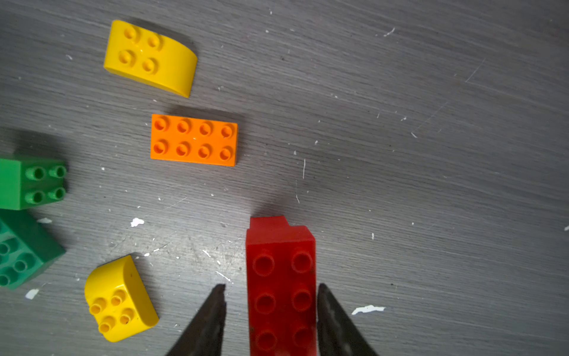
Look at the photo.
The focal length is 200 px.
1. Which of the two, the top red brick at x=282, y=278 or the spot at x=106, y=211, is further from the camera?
The spot at x=106, y=211 is more distant.
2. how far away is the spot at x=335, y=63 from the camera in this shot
The camera is 16.9 cm from the spot at x=335, y=63.
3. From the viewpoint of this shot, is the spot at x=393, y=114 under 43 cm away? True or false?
true
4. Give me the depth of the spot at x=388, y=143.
Somewhere near 17.9 cm.
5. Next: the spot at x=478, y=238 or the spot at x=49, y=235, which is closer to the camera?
The spot at x=49, y=235.
